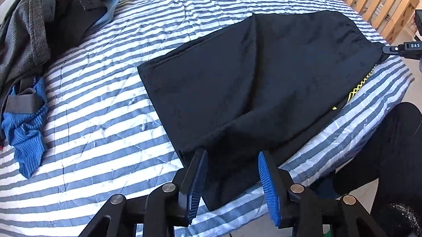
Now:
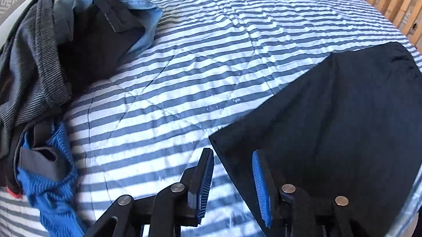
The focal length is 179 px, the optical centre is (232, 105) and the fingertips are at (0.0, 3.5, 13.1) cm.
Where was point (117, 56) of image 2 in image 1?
[85, 28]
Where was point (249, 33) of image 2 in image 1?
[185, 7]
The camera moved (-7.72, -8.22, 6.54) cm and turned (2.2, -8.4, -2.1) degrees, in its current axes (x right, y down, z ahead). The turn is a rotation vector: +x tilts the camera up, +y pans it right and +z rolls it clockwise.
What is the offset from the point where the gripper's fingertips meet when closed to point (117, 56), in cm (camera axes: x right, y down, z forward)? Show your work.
Same point in image 1: (85, 28)
Lens distortion: too large to triangulate
Estimated depth ≈ 23.6 cm
Right of the camera ≈ -18.5 cm
Down from the camera ≈ -7.9 cm
Offset = (right, down, depth) - fingertips = (-18.5, -7.9, 23.6) - (0.0, 3.5, 13.1) = (-18.5, -11.4, 10.5) cm
Between the fingers? no
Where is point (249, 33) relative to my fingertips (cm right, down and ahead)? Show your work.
Same point in image 1: (185, 7)
Lens distortion: too large to triangulate
Estimated depth ≈ 31.1 cm
Right of the camera ≈ 3.2 cm
Down from the camera ≈ -13.3 cm
Offset = (right, down, depth) - fingertips = (3.2, -13.3, 31.1) - (0.0, 3.5, 13.1) = (3.2, -16.8, 18.0) cm
Between the fingers? no
